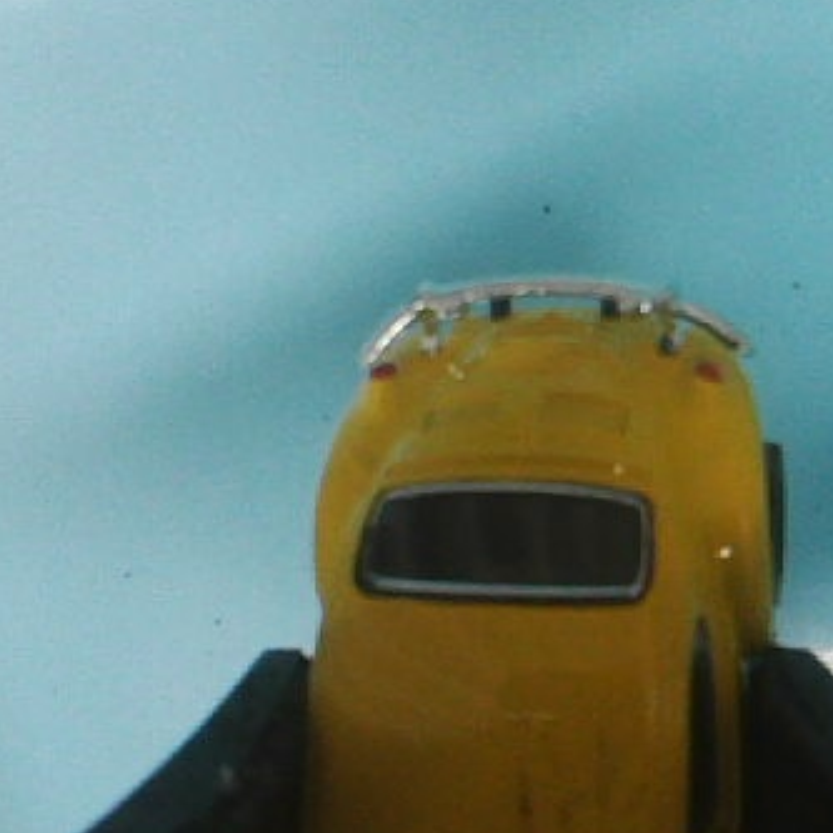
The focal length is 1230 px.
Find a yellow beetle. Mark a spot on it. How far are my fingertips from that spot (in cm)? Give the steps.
Where the fingertips would meet: pixel (530, 803), depth ≈ 11.6 cm
Yellow beetle: pixel (546, 526), depth ≈ 10.5 cm
Forward = object depth - fingertip depth = 10.5 - 11.6 = -1.1 cm
Right of the fingertips ≈ 0.1 cm
Down from the fingertips ≈ -2.7 cm
Distance = √(forward² + right² + down²) = √((-1.1)² + 0.1² + (-2.7)²) = 2.9 cm
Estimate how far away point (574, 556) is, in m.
0.10
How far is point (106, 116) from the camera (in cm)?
21.4
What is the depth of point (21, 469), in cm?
21.5
